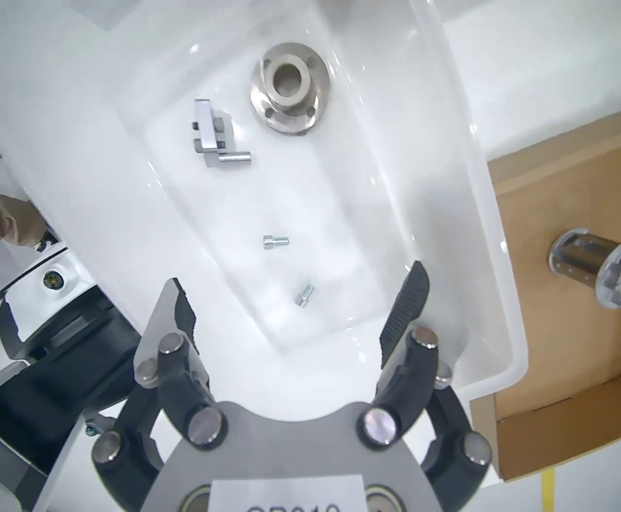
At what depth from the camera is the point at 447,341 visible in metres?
0.078

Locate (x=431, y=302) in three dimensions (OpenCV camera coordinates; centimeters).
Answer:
(4.5, 2.0, 8.5)

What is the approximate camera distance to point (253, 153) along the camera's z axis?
0.188 metres

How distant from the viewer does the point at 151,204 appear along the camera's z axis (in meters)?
0.206

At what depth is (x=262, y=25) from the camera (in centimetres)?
15.8

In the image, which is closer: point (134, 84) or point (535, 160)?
point (535, 160)

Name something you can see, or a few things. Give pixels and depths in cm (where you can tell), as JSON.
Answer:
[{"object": "small angled bracket", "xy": [214, 139], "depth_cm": 17.2}, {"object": "clear plastic tray", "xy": [491, 234]}, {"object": "round metal flange", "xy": [291, 93], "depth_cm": 16.5}]

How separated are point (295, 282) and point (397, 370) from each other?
0.513 ft

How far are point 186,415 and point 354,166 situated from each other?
0.182 m

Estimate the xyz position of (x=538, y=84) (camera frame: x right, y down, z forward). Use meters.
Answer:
(0.175, -0.124, 0.159)

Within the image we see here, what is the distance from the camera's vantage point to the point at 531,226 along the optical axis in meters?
0.193

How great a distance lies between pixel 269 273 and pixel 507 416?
13.38 inches

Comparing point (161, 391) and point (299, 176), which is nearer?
point (161, 391)

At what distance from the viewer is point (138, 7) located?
15.4 centimetres

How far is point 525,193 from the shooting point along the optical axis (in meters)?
0.185

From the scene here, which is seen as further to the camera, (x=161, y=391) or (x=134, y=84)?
(x=134, y=84)

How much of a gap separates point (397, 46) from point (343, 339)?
254 mm

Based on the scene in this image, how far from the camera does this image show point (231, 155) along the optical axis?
0.605 ft
